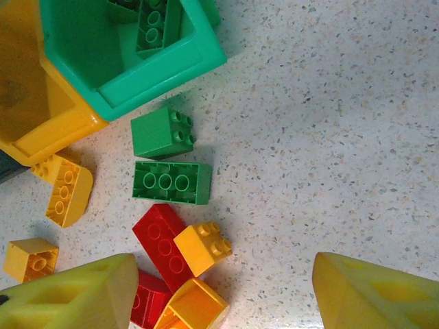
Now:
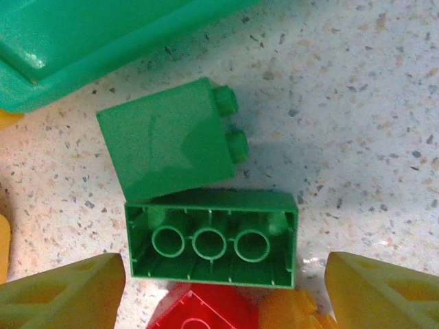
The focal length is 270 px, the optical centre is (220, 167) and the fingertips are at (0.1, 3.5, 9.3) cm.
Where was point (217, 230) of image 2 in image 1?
[169, 174]
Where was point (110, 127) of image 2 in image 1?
[133, 125]
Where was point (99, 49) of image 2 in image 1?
[137, 95]
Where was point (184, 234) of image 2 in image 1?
[156, 176]
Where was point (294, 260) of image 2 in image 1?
[198, 189]
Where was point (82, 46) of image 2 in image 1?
[131, 94]
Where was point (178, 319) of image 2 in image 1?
[147, 223]
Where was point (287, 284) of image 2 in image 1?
[193, 202]
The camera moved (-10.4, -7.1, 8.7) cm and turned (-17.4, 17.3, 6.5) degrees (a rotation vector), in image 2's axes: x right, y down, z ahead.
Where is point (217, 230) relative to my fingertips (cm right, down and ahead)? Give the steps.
In image 1: (169, 174)
Lens distortion: small
Without the rotation = (169, 174) rotated by (17.4, -17.3, -6.5) degrees = (68, 97)
Parallax in x = 68 - 217 = -149 px
Pixels from centre = 68 - 220 = -152 px
Depth = (focal length * move right - pixels from centre * move ahead) / parallax = (270 * (-10.4) - (-152) * 8.7) / (-149) = (-2808 - (-1322.4)) / (-149) = -1485.6 / (-149) = 10.0 cm
Right of the camera = (x - centre x) * depth / focal length = (217 - 220) * 10.0 / 270 = -0.1 cm
Down from the camera = (y - centre y) * depth / focal length = (230 - 167) * 10.0 / 270 = 2.3 cm
From the fingertips = (right, down, depth) - fingertips = (-0.1, 2.3, 10.0) - (0.1, 3.5, 9.3) = (-0.2, -1.2, 0.7) cm
If I closed now, would that point be between the fingertips? maybe
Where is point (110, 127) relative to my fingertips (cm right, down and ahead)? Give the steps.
In image 1: (133, 125)
Lens distortion: small
Without the rotation = (133, 125) rotated by (17.4, -17.3, -6.5) degrees = (2, 36)
Parallax in x = 2 - 110 = -108 px
Pixels from centre = 2 - 220 = -218 px
Depth = (focal length * move right - pixels from centre * move ahead) / parallax = (270 * (-10.4) - (-218) * 8.7) / (-108) = (-2808 - (-1896.6)) / (-108) = -911.4 / (-108) = 8.4 cm
Right of the camera = (x - centre x) * depth / focal length = (110 - 220) * 8.4 / 270 = -3.4 cm
Down from the camera = (y - centre y) * depth / focal length = (127 - 167) * 8.4 / 270 = -1.2 cm
From the fingertips = (right, down, depth) - fingertips = (-3.4, -1.2, 8.4) - (0.1, 3.5, 9.3) = (-3.5, -4.7, -0.9) cm
If I closed now, would that point be between the fingertips? no
